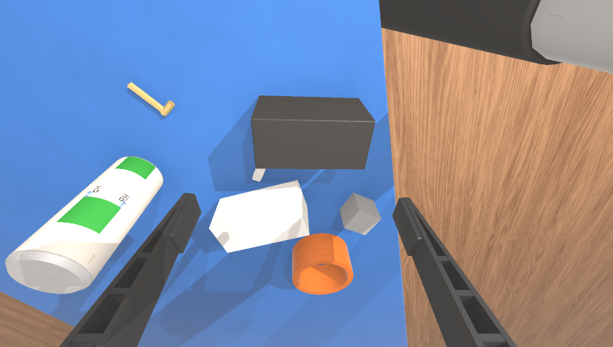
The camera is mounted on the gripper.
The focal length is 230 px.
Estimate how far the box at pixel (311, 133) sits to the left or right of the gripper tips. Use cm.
Right: 1 cm.
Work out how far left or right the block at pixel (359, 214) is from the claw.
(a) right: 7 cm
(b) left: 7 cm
(a)
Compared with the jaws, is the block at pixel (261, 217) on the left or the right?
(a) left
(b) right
(a)
